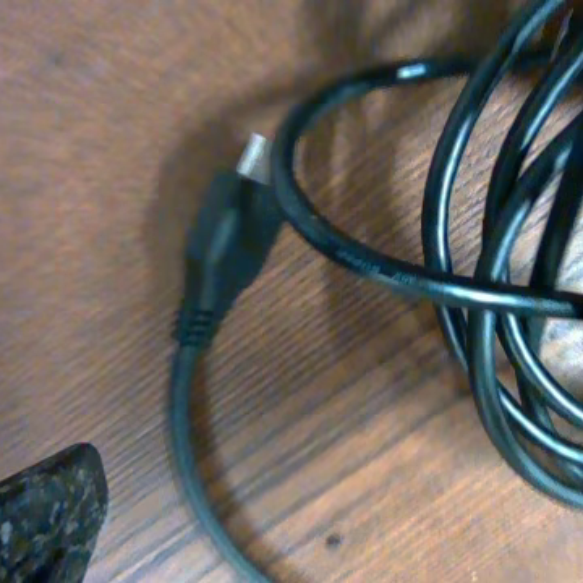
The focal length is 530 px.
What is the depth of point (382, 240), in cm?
13.5
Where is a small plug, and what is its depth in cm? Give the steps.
Position in the image: (230, 240)
Edges: (193, 227), (265, 260)
Size in pixels = sqrt((265 - 193)**2 + (260 - 227)**2) = 79 px
Real size ~ 1.9 cm
Distance from the camera = focal length * real size / size in pixels = 530 * 1.9 / 79 = 12.7 cm
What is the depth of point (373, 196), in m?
0.133
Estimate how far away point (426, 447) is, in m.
0.143
